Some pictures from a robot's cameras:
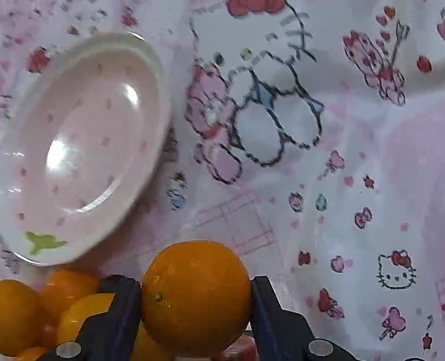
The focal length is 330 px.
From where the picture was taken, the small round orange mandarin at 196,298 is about 10 cm away.
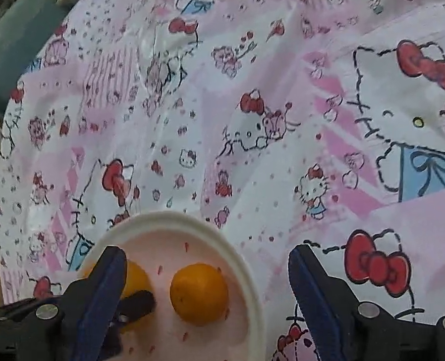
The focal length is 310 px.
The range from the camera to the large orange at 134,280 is 22 cm.
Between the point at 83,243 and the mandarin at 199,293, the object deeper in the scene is the point at 83,243.
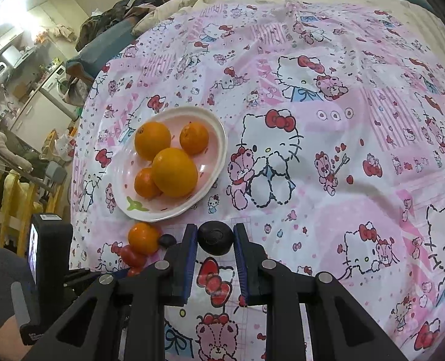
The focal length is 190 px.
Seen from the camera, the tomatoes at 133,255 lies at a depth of 21 cm.
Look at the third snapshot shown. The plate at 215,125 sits 26 cm from the camera.
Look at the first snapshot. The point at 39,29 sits 37 cm from the camera.
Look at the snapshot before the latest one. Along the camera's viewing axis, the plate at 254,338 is 18 cm out.
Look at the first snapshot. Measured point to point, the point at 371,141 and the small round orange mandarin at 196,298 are 12 cm apart.
